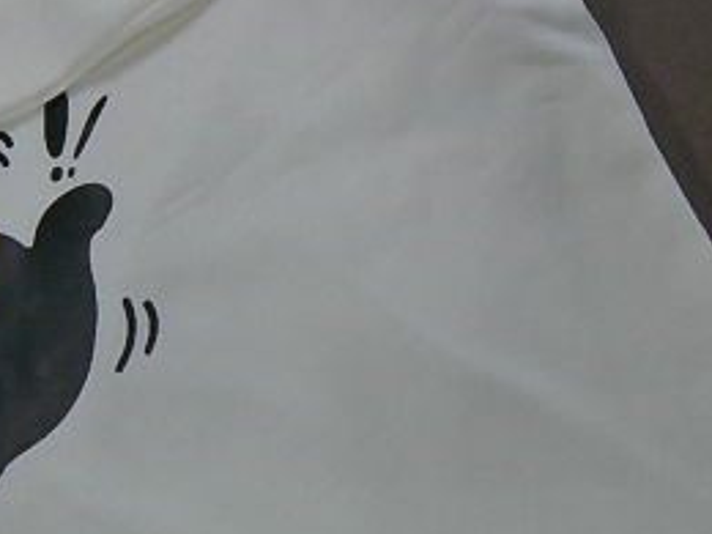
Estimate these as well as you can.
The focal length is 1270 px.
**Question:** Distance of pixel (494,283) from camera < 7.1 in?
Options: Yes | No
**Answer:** No

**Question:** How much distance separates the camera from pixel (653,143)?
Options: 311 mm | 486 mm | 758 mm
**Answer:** 311 mm

